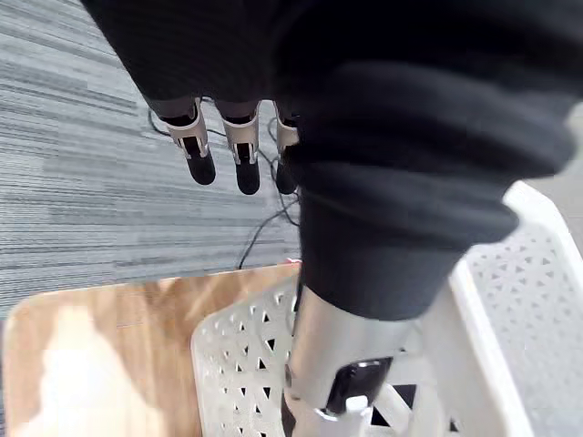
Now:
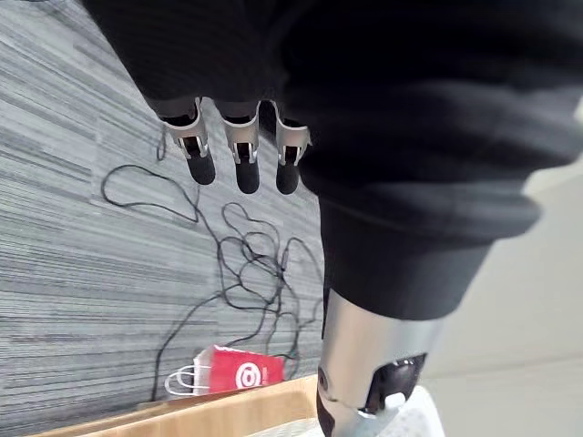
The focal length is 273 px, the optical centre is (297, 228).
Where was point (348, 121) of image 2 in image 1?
on the gripper
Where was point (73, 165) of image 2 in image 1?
[118, 100]
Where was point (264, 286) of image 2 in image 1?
hidden
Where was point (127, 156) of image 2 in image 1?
hidden
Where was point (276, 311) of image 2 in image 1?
hidden
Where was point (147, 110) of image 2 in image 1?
hidden
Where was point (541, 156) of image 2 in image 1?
on the gripper
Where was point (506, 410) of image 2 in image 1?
out of view
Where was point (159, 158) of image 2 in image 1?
hidden
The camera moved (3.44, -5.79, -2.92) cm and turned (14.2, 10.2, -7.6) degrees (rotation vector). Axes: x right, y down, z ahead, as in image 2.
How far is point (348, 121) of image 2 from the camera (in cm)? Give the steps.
In image 1: it moves with the camera, so can't triangulate
Depth by eye ≈ 5.0 cm
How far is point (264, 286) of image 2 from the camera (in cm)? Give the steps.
In image 1: hidden, so can't triangulate
Depth by eye ≈ 113.1 cm
